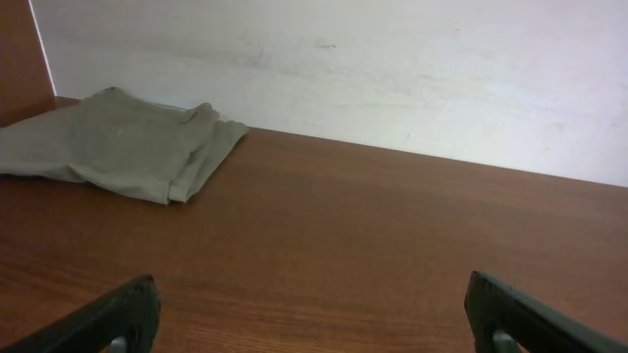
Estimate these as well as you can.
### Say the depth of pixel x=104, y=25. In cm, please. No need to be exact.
58 centimetres

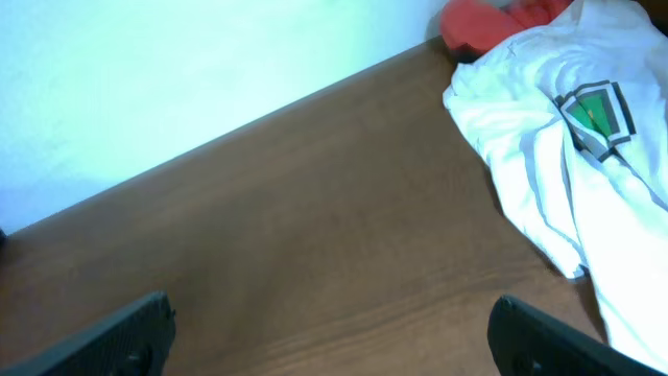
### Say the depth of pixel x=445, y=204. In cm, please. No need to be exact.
41 centimetres

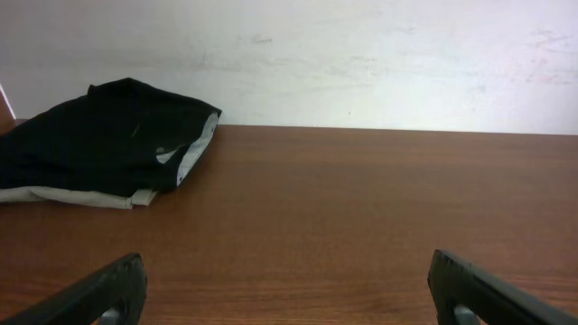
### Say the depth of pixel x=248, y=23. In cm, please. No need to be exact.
54 centimetres

